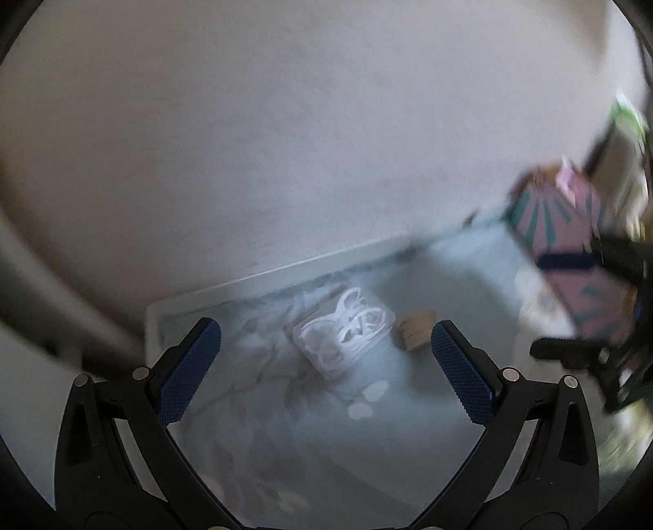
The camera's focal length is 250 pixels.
- the surface at (517, 204) distance from the surface at (464, 239) (cm): 10
- 3D dist the surface at (300, 325) to the surface at (466, 288) (cm): 18
- nearer item, the surface at (517, 204) vs the surface at (300, 325): surface at (300, 325)
- the surface at (363, 188) → the surface at (247, 345) length (cm): 17
- the surface at (464, 239) camera range (cm): 29
- camera range to the surface at (497, 280) (cm): 26
